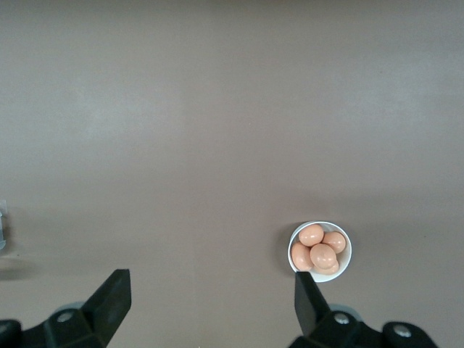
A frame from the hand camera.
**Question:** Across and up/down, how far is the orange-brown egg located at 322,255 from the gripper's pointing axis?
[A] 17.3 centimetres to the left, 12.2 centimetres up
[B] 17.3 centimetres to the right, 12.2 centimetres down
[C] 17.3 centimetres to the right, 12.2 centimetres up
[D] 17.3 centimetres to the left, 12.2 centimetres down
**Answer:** [B] 17.3 centimetres to the right, 12.2 centimetres down

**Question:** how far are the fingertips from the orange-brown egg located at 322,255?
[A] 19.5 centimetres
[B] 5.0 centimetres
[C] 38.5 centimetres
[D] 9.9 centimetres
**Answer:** [C] 38.5 centimetres

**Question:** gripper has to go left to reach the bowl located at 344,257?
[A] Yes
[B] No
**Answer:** [B] No

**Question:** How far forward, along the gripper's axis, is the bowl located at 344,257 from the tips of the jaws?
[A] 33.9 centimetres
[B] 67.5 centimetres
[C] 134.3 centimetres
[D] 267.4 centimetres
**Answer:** [A] 33.9 centimetres

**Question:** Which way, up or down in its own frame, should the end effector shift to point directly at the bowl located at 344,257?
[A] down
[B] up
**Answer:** [A] down

